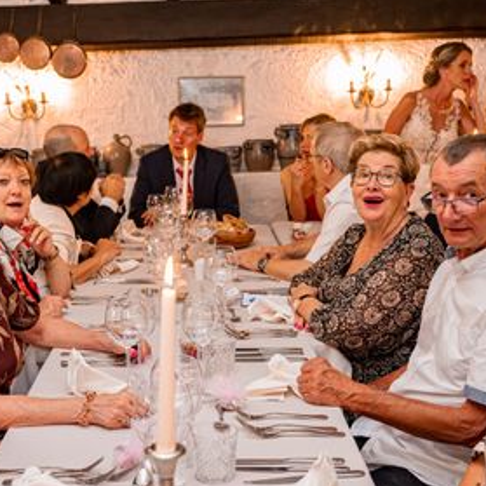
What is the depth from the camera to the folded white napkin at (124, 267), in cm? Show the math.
Opposite edges: (105, 267), (140, 264)
Real span across the view ≈ 18.0 cm
Span in pixels = √((140 - 105)² + (267 - 264)²) = 35 px
Focal length ≈ 730 px
Depth = focal length × real span / span in pixels = 730 × 18.0 / 35 = 375.4 cm
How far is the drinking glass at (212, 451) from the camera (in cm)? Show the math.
Opposite edges: (214, 419), (214, 484)
Real span across the view ≈ 13.2 cm
Span in pixels = 484 - 419 = 65 px
Depth = focal length × real span / span in pixels = 730 × 13.2 / 65 = 148.2 cm
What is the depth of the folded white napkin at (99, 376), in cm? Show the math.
Opposite edges: (68, 352), (125, 390)
Real span across the view ≈ 19.0 cm
Span in pixels = √((125 - 68)² + (390 - 352)²) = 69 px
Depth = focal length × real span / span in pixels = 730 × 19.0 / 69 = 201.0 cm
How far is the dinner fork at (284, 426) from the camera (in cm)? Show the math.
Opposite edges: (239, 423), (345, 434)
Real span across the view ≈ 25.3 cm
Span in pixels = √((345 - 239)² + (434 - 423)²) = 107 px
Depth = focal length × real span / span in pixels = 730 × 25.3 / 107 = 172.6 cm
